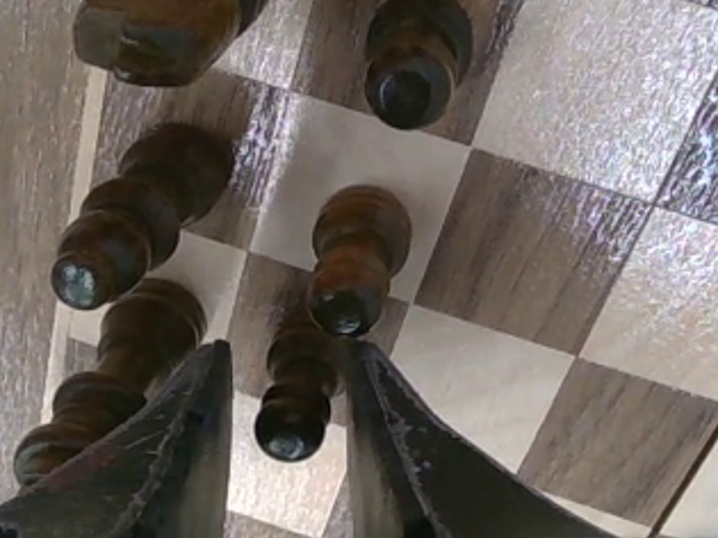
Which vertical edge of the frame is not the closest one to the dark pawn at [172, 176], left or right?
right
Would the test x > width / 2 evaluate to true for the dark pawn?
no
